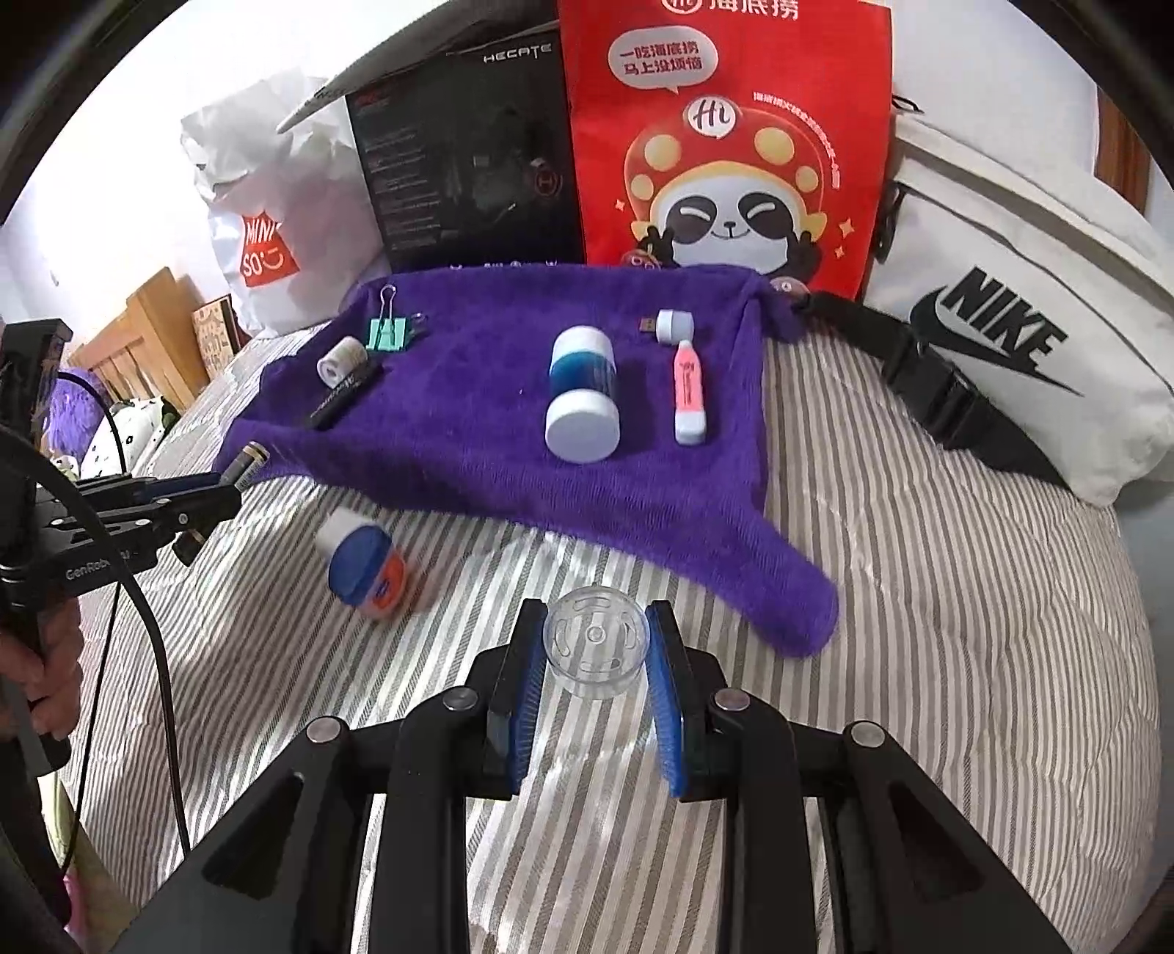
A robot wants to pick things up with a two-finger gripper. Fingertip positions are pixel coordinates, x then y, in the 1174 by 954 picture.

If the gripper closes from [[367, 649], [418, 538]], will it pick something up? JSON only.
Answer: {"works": true}

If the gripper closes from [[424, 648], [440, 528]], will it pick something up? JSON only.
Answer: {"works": false, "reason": "misses"}

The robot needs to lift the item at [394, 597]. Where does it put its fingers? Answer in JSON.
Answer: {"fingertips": [[337, 613], [418, 545]]}

